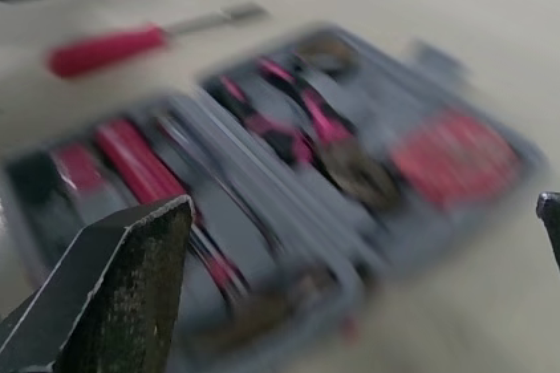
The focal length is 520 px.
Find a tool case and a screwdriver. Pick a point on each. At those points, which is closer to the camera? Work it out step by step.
Tool case: at (388, 97), depth ≈ 33.2 cm
Screwdriver: at (86, 55), depth ≈ 38.6 cm
Depths: 33.2 < 38.6
Answer: tool case
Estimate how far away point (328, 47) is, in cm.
36.7
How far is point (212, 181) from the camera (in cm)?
28.5
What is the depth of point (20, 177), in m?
0.292
